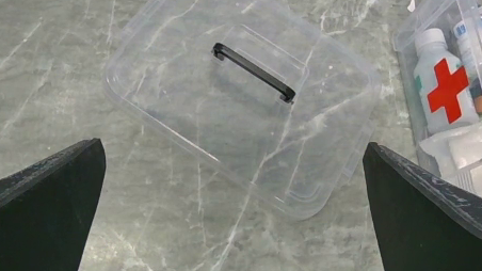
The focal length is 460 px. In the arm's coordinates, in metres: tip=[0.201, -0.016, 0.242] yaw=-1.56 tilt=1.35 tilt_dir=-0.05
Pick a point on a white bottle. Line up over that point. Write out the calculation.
White bottle: at (449, 108)
Spot straight below the gripper: (168, 249)
Offset right in the image ~ 0.235 m
Offset up in the image ~ 0.125 m
Image right, in the arm's axes = (cos(yaw), sin(yaw)) = (cos(-1.56), sin(-1.56)) = (0.011, -1.000)
Image up, in the arm's axes = (-sin(yaw), cos(yaw)) = (1.000, 0.011)
Move = offset right * image right + offset up * image up = 0.235 * (0.011, -1.000) + 0.125 * (1.000, 0.011) = (0.128, -0.234) m
Target = tip + move = (0.201, -0.016) + (0.128, -0.234) = (0.329, -0.250) m
Length of the move = sqrt(0.128**2 + (-0.234)**2) = 0.267 m
Lined up already (within 0.02 m)? 0.267 >= 0.02, so no
